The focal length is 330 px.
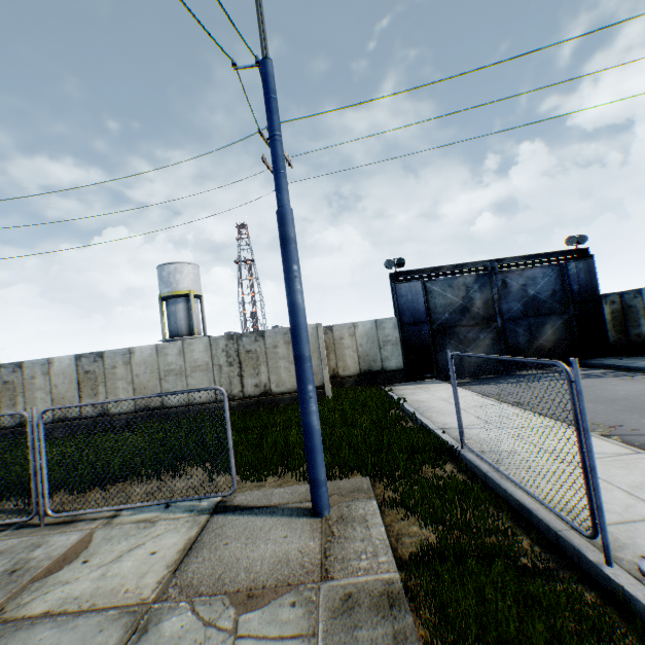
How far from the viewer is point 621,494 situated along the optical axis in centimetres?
482

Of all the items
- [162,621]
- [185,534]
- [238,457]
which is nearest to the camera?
[162,621]

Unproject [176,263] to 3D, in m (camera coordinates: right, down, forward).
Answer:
(-14.60, -5.86, 32.84)

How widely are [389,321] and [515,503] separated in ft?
43.8

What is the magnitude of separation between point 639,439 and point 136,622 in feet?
31.4

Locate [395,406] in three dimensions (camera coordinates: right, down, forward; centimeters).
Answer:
(269, 311, 1214)

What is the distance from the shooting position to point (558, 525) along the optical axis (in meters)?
4.31

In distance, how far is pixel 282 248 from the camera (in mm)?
5543

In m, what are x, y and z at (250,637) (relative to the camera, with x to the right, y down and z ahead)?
(-0.70, 3.06, 3.21)

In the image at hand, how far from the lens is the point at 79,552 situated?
5.10 metres

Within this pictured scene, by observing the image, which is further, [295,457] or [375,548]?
[295,457]

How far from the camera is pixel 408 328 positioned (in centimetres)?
1807

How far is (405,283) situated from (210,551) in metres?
15.8

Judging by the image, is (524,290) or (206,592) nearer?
(206,592)

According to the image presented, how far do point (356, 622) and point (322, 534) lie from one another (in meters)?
1.59

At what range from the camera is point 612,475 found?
538 centimetres

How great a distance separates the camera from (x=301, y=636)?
3.15 metres

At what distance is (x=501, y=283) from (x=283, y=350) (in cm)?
1265

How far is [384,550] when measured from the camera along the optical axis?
4237 millimetres

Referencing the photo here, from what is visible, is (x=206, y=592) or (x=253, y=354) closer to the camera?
(x=206, y=592)

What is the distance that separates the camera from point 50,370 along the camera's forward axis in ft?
48.8

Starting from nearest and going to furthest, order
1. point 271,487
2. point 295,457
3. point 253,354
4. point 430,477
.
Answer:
1. point 430,477
2. point 271,487
3. point 295,457
4. point 253,354

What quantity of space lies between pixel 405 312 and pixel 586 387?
839cm
